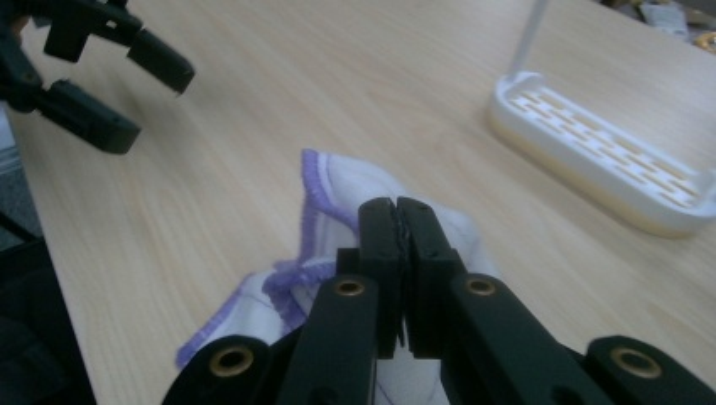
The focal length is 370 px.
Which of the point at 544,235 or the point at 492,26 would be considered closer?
the point at 544,235

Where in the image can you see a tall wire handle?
(526, 41)

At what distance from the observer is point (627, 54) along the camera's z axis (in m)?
0.372

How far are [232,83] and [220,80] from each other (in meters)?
0.011

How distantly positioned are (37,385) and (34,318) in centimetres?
6.1

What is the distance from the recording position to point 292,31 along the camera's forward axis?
0.357 m

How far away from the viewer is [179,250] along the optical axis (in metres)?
0.208

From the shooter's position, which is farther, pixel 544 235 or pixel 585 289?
pixel 544 235

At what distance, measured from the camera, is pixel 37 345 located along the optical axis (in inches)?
10.53

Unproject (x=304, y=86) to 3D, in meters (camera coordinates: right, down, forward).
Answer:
(-0.043, -0.098, 0.306)

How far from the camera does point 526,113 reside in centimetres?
28.3

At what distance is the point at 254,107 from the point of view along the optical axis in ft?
0.941

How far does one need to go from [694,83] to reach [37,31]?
0.610m

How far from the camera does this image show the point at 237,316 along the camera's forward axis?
0.184 m

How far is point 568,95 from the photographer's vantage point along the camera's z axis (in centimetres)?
32.2

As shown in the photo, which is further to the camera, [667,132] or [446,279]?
[667,132]

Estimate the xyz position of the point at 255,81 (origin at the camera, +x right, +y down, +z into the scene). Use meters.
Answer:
(-0.084, -0.102, 0.306)

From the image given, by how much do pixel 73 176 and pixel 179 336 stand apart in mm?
137
